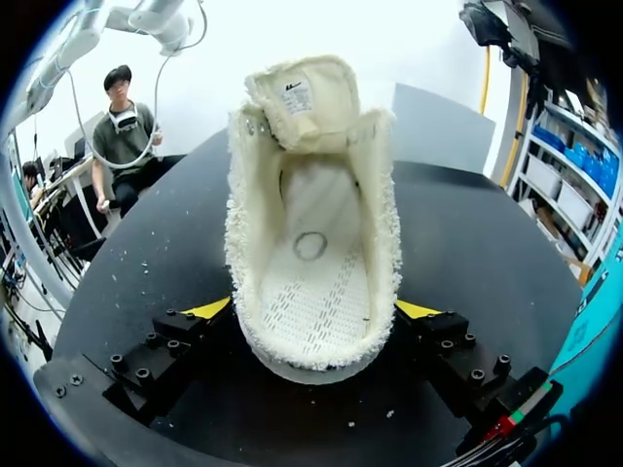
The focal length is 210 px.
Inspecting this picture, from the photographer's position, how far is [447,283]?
128 millimetres

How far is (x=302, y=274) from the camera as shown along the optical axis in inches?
4.66

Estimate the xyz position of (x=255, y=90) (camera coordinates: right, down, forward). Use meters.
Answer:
(-0.041, -0.099, 0.117)

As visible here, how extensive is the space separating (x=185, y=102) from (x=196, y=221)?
5.211 ft

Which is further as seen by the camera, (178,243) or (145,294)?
(178,243)

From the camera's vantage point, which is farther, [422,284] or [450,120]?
[450,120]

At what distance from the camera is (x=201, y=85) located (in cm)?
104.6

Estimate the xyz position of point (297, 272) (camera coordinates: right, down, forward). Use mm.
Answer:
(-9, 24, 119)

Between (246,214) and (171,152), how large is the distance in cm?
181.0

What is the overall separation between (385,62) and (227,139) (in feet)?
4.63

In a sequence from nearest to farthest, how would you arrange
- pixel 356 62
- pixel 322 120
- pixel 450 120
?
pixel 322 120, pixel 450 120, pixel 356 62

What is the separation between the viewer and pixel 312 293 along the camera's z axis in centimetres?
10.7

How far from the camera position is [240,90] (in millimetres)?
1139

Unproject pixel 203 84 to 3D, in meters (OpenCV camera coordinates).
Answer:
(-0.792, -1.069, 1.047)

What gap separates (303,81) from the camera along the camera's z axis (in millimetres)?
129

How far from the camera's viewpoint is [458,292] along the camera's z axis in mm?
120

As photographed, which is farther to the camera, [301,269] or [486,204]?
[486,204]

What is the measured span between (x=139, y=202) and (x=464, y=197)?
469 millimetres

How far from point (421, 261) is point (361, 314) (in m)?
0.08

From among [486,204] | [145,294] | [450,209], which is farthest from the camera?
[486,204]

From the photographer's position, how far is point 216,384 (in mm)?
72

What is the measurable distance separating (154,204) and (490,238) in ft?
1.34

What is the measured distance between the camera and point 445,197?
0.782 feet
